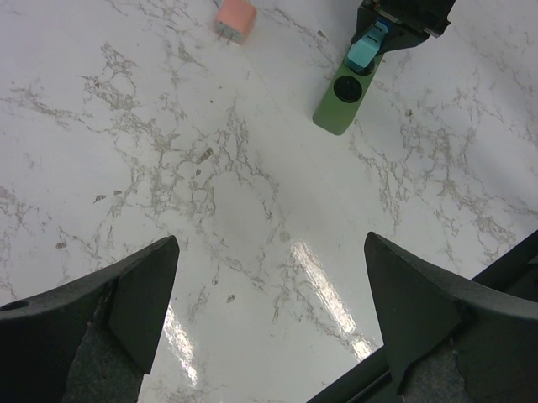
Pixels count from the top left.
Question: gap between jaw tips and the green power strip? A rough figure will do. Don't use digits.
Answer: Twenty-nine centimetres

